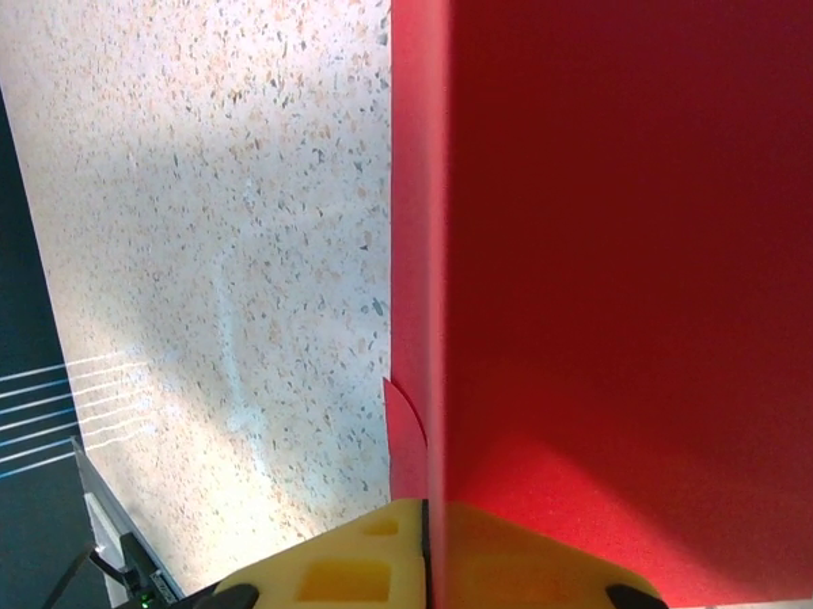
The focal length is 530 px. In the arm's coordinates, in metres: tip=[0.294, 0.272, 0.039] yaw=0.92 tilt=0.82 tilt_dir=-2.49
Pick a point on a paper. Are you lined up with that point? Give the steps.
Paper: pixel (638, 271)
Going straight down, the gripper lands at: (495, 488)
Error right in the picture ~ 0.022 m
Error up in the picture ~ 0.044 m
Picture right, in the arm's axes = (cos(yaw), sin(yaw)) = (cos(0.92), sin(0.92)) = (0.606, 0.796)
Picture up, in the arm's axes = (-sin(yaw), cos(yaw)) = (-0.796, 0.606)
Move = error right * picture right + error up * picture up = 0.022 * (0.606, 0.796) + 0.044 * (-0.796, 0.606) = (-0.022, 0.044) m
Goal = tip + move = (0.294, 0.272) + (-0.022, 0.044) = (0.272, 0.316) m
Distance to move = sqrt((-0.022)**2 + 0.044**2) = 0.049 m
Lined up (within 0.02 m)? 0.049 >= 0.02, so no
